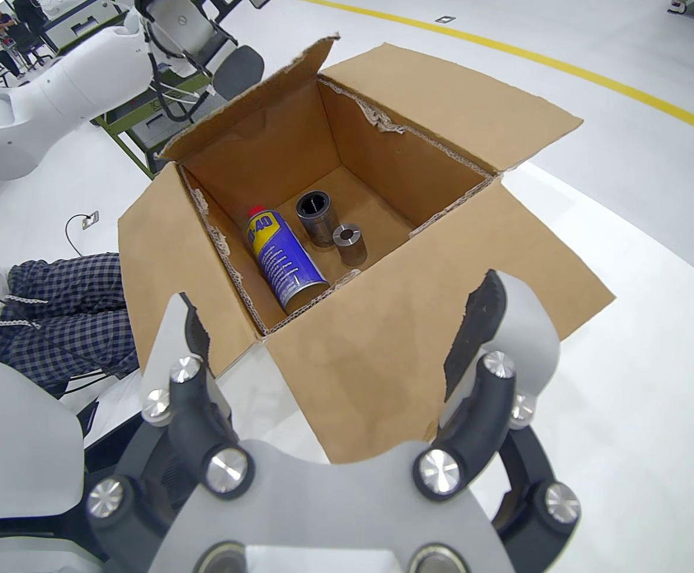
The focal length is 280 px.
What is the range offset of pixel column 75, row 389 behind the smaller metal collar located at column 350, row 241 in meters? Reply in plain English.
0.341 meters more distance.

Given 0.2 meters, is the dark metal sleeve located at column 314, row 213 nearer the camera than that? Reply YES or NO.
NO.

How much distance separates the camera from the spray can located at column 286, row 253 in meters? Reply in plain English.
Estimated at 0.356 meters.

